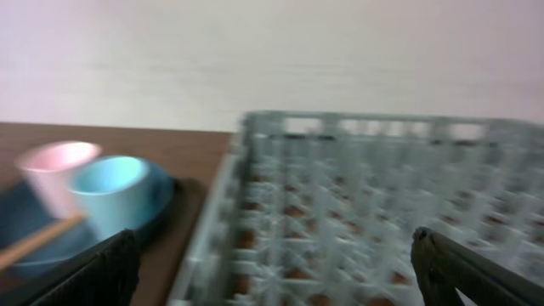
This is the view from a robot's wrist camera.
(1) Determine if the end effector, advanced 11 cm along its pointing direction, would still be short of the light-blue cup at pixel [117, 177]. (Y/N)
Solution: Y
(2) In which direction and by how much should the end effector translate sideways to align with the light-blue cup at pixel [117, 177]? A rough figure will do.
Solution: 19 cm to the left
